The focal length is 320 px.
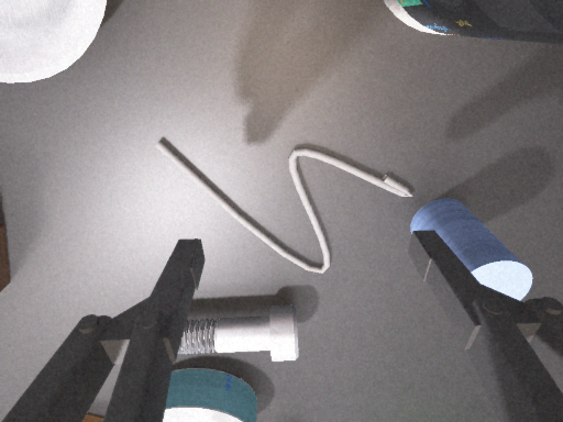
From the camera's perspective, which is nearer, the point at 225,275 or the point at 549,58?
the point at 549,58

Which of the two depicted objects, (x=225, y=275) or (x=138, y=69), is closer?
(x=138, y=69)

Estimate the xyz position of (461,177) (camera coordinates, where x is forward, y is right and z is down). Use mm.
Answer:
(156, 88, -16)

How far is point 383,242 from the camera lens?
0.576 ft

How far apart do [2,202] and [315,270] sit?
0.543 ft

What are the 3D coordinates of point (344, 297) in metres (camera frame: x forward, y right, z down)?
(0.197, 0.039, 0.054)

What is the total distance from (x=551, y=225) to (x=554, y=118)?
0.06 m

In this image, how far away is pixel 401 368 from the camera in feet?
0.77

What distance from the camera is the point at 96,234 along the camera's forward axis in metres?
0.17

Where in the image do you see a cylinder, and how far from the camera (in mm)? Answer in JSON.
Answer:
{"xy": [475, 246], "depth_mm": 129}

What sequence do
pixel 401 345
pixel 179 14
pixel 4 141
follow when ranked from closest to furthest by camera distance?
pixel 179 14, pixel 4 141, pixel 401 345

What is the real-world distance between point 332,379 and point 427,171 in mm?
174

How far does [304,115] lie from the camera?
0.14 meters

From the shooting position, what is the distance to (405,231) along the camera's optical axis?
172 millimetres

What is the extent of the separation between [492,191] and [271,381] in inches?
7.82

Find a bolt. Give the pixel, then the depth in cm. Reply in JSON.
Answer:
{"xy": [245, 334], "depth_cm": 18.1}

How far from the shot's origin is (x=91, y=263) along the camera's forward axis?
0.18 meters

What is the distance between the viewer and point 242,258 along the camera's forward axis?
0.592 ft

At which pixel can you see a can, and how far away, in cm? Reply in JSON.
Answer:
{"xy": [209, 397], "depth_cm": 21.0}

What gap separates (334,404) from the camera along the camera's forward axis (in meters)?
0.26
